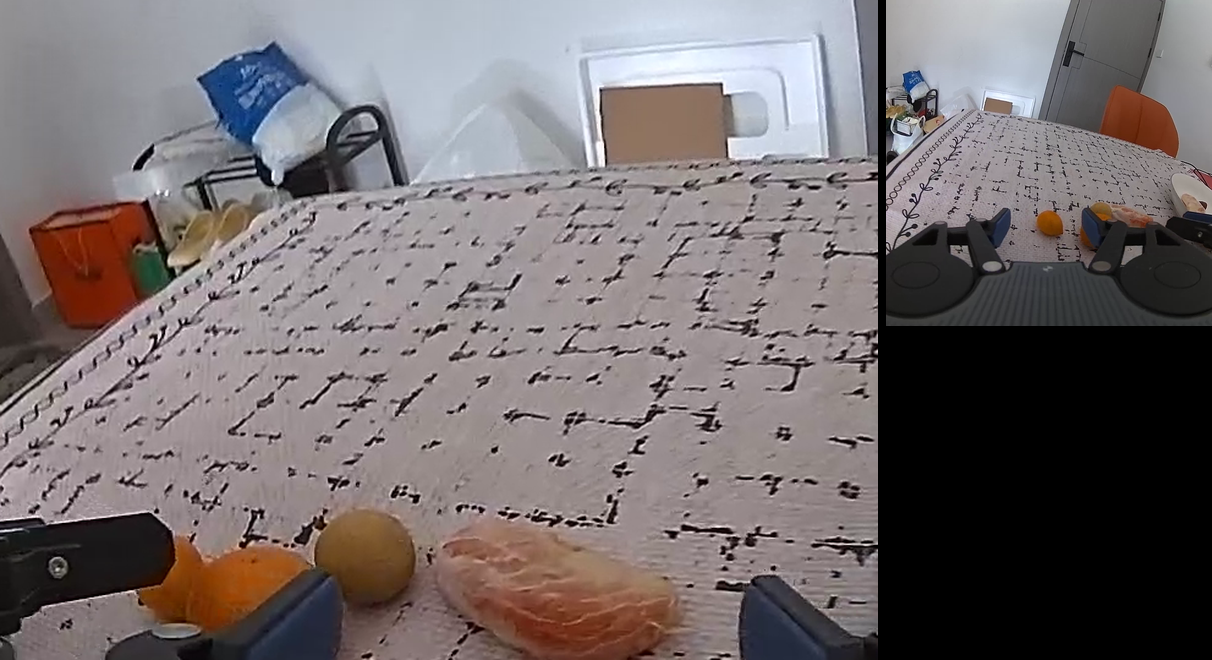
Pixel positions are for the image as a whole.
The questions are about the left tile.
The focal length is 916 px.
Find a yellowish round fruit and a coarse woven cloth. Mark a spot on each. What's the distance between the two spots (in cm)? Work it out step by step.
Yellowish round fruit: pixel (365, 557), depth: about 23.3 cm
Coarse woven cloth: pixel (634, 344), depth: about 32.1 cm
Difference across the image: about 9.8 cm
Depth difference = 32.1 - 23.3 = 8.8 cm
Total distance = sqrt(difference across the image^2 + depth difference^2) = sqrt(9.8^2 + 8.8^2) = 13.2 cm
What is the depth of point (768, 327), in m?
0.317
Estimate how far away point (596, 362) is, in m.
0.316
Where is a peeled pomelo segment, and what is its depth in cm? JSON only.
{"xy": [557, 593], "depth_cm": 20.6}
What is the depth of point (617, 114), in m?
1.670
